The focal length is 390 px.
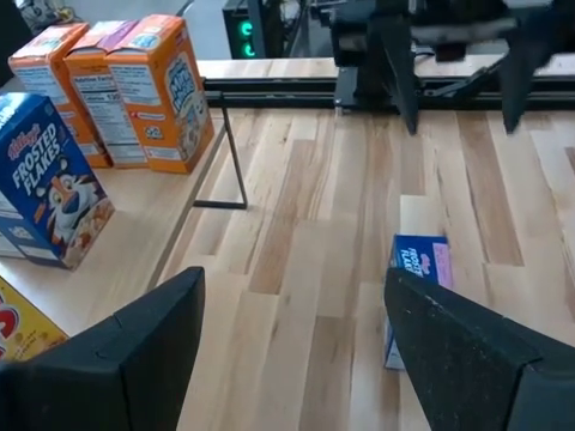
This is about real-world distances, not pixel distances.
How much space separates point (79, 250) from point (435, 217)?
40.9 cm

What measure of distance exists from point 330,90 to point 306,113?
69mm

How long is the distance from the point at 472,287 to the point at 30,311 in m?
0.413

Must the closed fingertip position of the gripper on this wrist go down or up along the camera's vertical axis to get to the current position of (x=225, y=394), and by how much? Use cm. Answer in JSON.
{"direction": "down", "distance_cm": 15.6}

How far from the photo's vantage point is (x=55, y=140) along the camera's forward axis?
275 mm

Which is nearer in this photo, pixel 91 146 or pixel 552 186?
pixel 91 146

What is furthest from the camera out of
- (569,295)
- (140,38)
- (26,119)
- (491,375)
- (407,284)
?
(569,295)

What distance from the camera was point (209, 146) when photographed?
1.327ft

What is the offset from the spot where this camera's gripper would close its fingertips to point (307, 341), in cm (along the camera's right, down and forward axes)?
(1.6, 11.2, 29.5)

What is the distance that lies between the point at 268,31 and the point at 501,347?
204.8 cm

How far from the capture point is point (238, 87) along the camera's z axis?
74.7cm

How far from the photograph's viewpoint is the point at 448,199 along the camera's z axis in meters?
0.523

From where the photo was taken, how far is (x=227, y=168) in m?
0.608

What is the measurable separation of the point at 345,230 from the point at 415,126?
242 mm

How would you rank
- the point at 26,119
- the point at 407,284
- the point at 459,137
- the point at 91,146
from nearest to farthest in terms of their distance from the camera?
the point at 407,284
the point at 26,119
the point at 91,146
the point at 459,137

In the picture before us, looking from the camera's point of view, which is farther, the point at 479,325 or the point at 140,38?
the point at 140,38

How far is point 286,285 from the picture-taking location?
454 mm

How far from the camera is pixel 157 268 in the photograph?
306 millimetres

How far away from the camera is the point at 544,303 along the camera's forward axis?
1.357 feet

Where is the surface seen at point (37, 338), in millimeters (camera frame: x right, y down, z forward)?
(-147, 72, 218)

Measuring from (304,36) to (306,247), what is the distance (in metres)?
2.406

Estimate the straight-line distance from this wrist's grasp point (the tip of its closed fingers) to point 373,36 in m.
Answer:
0.233

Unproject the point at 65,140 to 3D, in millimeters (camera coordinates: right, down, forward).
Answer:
(-169, -57, 284)

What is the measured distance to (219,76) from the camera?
2.619ft

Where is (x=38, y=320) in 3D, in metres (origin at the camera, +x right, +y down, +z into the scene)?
(-0.146, 0.062, 0.218)

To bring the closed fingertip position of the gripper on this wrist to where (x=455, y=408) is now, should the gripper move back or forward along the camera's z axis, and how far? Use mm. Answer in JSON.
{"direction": "back", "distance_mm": 34}

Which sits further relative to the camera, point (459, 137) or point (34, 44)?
point (459, 137)
